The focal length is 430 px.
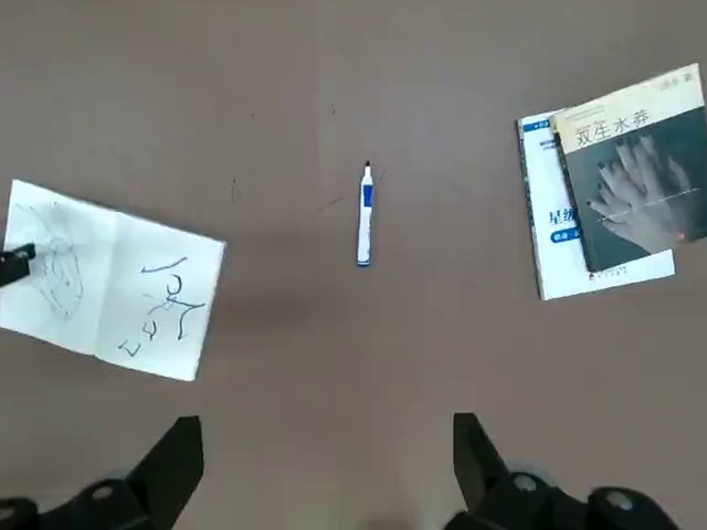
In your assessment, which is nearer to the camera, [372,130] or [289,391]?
[372,130]

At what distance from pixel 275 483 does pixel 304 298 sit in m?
0.299

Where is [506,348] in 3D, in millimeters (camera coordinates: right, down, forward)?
(212, 114, 598)

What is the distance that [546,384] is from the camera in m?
0.607

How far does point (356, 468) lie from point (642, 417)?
424 mm

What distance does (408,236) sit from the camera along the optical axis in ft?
1.869

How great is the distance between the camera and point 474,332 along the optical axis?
59.4 cm

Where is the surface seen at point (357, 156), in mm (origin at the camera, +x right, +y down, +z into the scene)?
(3, -142, 550)

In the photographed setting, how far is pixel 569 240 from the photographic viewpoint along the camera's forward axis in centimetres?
55.4

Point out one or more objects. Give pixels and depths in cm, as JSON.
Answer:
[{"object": "dark-covered book", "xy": [635, 182], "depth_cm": 52.3}, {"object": "marker", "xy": [363, 215], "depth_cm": 55.4}, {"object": "notebook", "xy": [112, 282], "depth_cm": 58.0}]

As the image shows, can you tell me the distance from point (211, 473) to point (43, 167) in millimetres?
496

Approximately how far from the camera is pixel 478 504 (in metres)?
0.101

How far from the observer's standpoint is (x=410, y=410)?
2.036 ft

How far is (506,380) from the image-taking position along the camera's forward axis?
60.7cm

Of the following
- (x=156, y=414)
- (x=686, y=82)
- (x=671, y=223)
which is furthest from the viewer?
(x=156, y=414)

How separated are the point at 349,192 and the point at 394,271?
0.121 m

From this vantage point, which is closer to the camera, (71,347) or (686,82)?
(686,82)

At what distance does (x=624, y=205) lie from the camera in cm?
53.0
